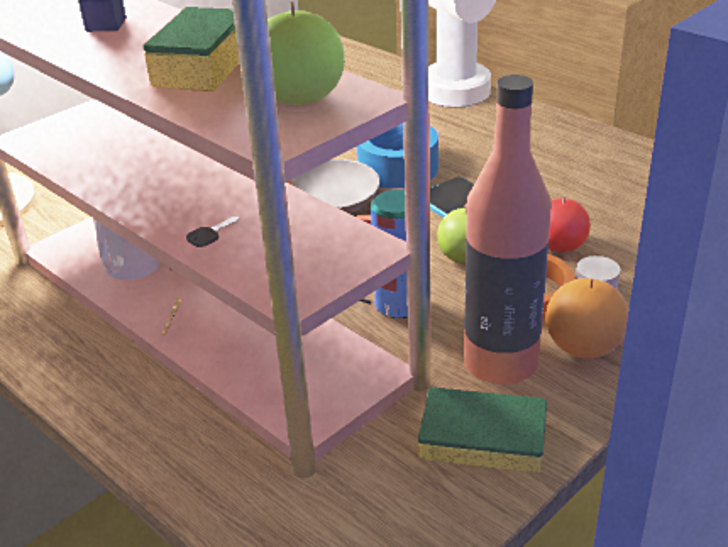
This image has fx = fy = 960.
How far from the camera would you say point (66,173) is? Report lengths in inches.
Looks like 39.3 inches.
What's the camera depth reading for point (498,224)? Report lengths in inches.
About 33.0 inches from the camera.
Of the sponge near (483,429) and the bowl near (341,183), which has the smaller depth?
The sponge, I think.
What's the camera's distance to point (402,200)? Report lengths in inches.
38.5 inches from the camera.
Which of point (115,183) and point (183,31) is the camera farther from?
Farther: point (115,183)
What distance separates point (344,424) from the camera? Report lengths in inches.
34.8 inches.
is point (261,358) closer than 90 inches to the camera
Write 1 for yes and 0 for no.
1
